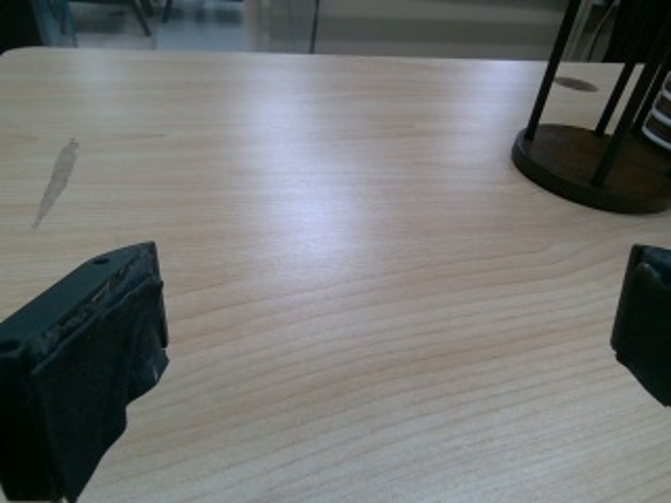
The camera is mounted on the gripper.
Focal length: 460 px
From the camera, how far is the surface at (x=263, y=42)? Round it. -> 58 inches, roughly.
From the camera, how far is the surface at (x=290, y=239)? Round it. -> 8 inches, roughly.
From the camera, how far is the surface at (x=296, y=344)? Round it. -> 6 inches, roughly.
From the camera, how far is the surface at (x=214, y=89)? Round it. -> 14 inches, roughly.
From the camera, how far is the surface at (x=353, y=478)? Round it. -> 5 inches, roughly.
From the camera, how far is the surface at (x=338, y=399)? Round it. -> 6 inches, roughly.
